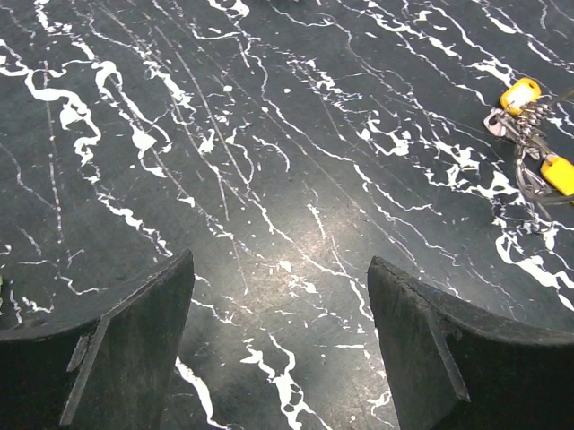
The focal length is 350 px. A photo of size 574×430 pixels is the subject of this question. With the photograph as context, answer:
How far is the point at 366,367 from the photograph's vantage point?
0.726 ft

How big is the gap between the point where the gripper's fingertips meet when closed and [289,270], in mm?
92

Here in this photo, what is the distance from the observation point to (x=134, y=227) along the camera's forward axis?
242 mm

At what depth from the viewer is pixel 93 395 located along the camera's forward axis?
73 millimetres

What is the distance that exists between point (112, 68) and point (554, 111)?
37.8 cm

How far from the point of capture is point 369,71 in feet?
0.996

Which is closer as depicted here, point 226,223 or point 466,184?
point 226,223

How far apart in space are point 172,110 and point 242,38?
94 millimetres

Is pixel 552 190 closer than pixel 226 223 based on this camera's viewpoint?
No

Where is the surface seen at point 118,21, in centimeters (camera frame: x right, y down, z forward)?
(-14.2, -17.2, 30.5)

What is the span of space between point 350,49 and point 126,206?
0.757 feet

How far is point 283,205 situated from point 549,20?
0.330 meters

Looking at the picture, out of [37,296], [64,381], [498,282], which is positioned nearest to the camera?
[64,381]

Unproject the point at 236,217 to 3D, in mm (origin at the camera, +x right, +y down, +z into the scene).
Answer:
(-31, 0, 250)

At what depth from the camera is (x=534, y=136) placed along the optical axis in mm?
282

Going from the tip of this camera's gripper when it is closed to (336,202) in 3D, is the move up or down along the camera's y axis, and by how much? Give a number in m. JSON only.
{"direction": "up", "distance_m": 0.030}

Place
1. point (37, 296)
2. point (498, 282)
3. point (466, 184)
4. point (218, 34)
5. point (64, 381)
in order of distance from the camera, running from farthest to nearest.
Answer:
point (218, 34) → point (466, 184) → point (498, 282) → point (37, 296) → point (64, 381)

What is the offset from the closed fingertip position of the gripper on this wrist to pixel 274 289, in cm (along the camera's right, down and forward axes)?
(-0.2, 2.9, 8.5)

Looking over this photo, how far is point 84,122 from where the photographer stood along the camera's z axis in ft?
0.879

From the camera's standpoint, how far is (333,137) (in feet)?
0.912

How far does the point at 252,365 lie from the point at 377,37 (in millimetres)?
295

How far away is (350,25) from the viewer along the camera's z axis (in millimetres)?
321

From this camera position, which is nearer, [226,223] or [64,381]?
[64,381]

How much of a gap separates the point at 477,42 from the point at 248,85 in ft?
0.720

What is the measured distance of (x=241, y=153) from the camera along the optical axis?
267mm

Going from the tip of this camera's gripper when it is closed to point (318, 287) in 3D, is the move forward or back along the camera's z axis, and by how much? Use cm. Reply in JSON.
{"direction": "forward", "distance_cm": 8.8}

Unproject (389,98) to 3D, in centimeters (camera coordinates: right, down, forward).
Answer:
(9.2, -10.1, 29.5)
